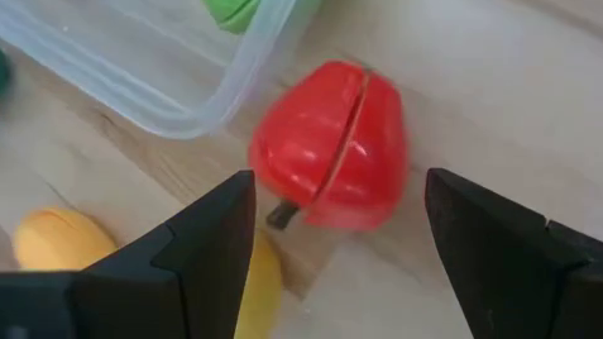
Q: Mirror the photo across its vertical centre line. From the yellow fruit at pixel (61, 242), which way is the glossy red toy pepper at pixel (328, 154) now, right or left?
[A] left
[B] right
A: [A] left
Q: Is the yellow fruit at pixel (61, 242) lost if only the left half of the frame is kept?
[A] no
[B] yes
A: [A] no
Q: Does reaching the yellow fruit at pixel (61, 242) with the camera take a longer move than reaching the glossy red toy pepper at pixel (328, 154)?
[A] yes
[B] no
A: [A] yes
